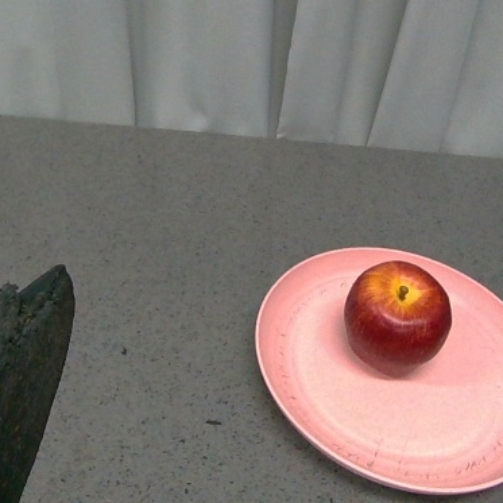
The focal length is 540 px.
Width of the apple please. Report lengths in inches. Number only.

3.0

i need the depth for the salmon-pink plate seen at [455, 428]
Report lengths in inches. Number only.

15.3

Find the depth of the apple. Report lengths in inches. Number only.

15.6

